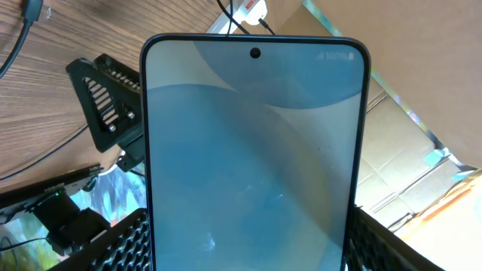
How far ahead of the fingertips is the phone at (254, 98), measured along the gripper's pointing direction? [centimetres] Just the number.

0.6

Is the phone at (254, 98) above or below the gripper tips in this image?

above

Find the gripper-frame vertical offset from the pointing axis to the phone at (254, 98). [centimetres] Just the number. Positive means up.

4.8

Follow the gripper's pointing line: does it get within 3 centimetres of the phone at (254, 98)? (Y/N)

N

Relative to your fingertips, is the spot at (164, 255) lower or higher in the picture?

lower

